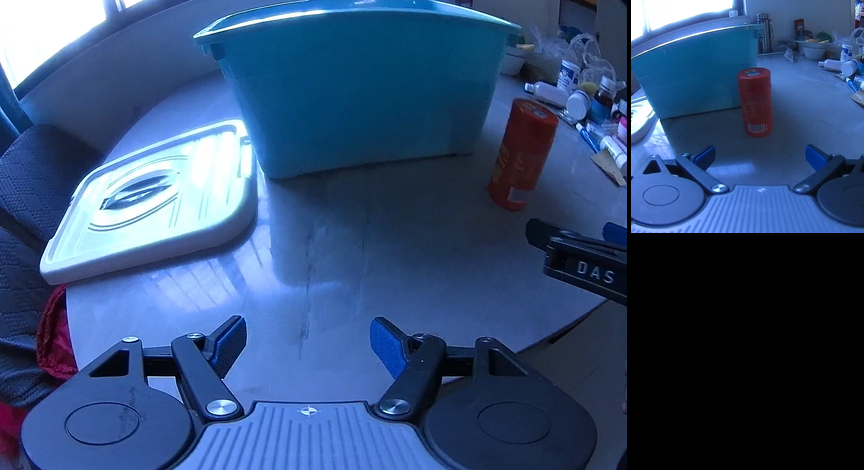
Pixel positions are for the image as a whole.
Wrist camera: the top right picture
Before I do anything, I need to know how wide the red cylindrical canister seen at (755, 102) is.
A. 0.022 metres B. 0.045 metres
B

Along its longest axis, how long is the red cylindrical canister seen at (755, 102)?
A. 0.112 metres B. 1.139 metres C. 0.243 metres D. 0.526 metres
A

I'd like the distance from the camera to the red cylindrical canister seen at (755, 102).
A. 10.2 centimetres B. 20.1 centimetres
B

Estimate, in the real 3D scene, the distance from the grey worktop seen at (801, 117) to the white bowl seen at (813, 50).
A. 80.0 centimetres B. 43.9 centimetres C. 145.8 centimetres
B

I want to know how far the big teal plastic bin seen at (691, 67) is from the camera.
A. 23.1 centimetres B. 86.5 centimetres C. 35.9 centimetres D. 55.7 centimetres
A

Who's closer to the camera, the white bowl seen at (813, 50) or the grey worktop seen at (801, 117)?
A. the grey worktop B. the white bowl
A

